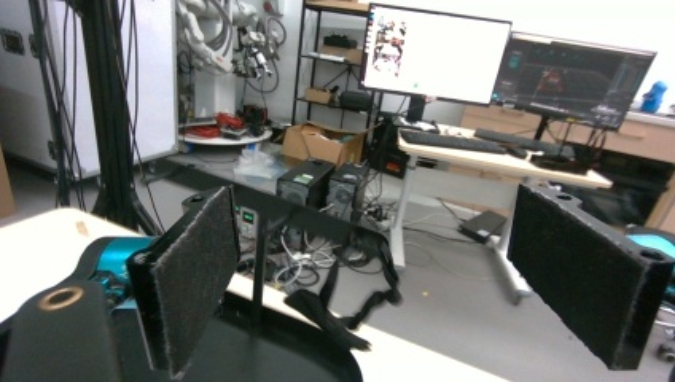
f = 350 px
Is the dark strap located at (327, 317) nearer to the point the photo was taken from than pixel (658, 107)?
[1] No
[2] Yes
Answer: 2
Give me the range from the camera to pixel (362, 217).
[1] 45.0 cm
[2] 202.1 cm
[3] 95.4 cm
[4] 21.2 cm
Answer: 2
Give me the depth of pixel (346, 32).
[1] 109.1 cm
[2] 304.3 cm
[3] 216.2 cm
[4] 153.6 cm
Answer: 2
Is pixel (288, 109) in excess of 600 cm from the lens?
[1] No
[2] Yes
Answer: 1
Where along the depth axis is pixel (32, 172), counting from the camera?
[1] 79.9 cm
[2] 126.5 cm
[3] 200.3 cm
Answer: 3
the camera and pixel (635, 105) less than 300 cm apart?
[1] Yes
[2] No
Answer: 1
